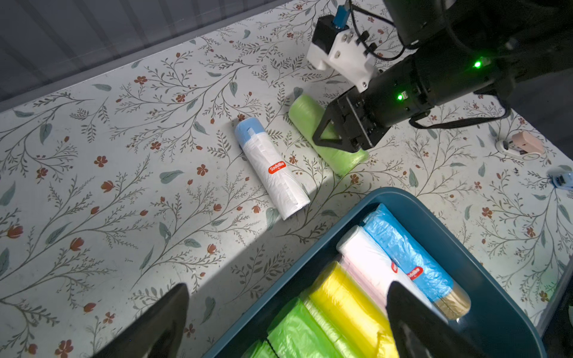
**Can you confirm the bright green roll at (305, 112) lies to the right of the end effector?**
Yes

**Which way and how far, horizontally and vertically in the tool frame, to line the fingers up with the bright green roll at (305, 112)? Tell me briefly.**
The gripper should go 3cm to the right and 3cm up.

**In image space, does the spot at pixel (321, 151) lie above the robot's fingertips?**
Yes.

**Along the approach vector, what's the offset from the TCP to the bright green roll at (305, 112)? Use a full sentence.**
The forward offset of the bright green roll at (305, 112) from the gripper's fingertips along the gripper's axis is 26cm.

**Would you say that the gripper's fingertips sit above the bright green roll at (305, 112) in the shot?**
No.

